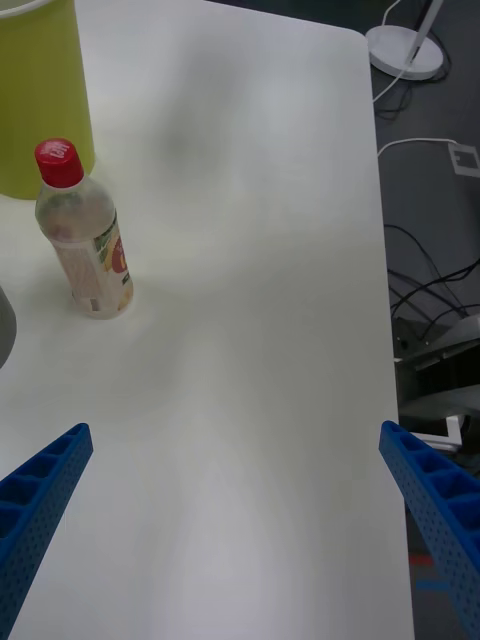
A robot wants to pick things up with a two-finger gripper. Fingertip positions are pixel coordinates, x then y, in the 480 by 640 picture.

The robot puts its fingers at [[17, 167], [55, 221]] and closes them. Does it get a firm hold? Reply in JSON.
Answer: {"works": false, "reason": "slips"}

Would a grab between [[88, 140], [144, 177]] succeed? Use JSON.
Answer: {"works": false, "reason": "misses"}

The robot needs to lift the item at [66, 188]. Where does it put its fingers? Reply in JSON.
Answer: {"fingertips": [[22, 201], [110, 179]]}

